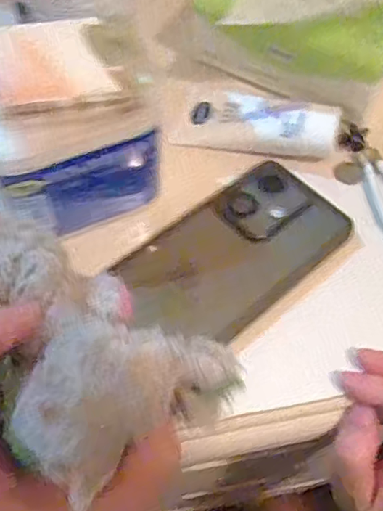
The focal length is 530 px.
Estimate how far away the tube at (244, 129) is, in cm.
37.0
